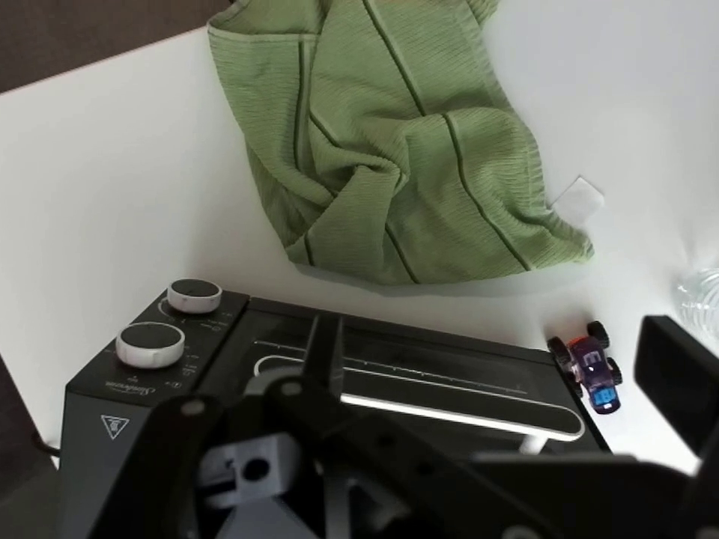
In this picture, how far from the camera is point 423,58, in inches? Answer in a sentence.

Point 423,58 appears at a camera distance of 18.1 in.

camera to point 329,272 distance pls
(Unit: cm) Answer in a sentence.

The z-distance from the camera to point 329,272 is 52.5 cm.

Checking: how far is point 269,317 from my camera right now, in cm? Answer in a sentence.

In camera coordinates, point 269,317 has a depth of 48.3 cm.

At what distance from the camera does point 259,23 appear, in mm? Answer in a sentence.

The distance between the lens and point 259,23 is 466 mm.

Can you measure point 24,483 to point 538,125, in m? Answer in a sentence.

Point 24,483 and point 538,125 are 1.059 m apart.

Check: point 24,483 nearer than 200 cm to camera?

yes

